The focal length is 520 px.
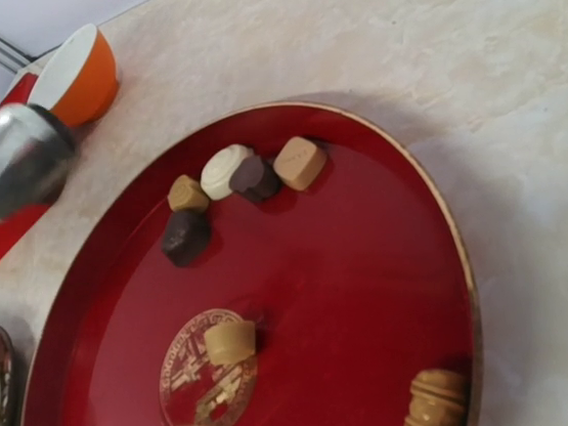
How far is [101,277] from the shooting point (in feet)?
1.196

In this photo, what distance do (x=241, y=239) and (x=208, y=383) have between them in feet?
0.268

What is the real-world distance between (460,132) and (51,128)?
0.194m

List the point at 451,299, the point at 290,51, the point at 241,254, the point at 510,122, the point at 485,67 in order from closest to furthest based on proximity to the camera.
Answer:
1. the point at 451,299
2. the point at 510,122
3. the point at 485,67
4. the point at 241,254
5. the point at 290,51

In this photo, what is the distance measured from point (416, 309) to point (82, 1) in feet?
2.194

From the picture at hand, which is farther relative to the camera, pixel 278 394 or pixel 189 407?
pixel 189 407

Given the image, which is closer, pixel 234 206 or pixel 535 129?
pixel 535 129

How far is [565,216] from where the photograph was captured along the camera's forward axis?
189 mm

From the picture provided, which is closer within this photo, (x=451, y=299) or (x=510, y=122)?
(x=451, y=299)

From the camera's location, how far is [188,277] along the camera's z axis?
309 mm

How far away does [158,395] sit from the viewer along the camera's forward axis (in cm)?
28.0

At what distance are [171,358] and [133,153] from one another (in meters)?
0.204

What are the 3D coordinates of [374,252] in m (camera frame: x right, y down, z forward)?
(0.041, 0.018, 0.235)

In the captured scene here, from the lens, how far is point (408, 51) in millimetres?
280

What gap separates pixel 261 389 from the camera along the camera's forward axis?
0.239m

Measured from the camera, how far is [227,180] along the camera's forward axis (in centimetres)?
30.7

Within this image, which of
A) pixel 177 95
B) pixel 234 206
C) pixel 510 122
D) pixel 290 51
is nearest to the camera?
pixel 510 122

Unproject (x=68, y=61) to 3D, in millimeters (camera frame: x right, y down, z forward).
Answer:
(-233, -162, 527)

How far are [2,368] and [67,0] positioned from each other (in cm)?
52.5

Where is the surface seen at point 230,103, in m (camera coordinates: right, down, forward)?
(-0.038, -0.078, 0.367)

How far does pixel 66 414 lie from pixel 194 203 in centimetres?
17.0

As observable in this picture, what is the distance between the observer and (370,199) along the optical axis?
0.818 feet

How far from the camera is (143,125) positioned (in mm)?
438
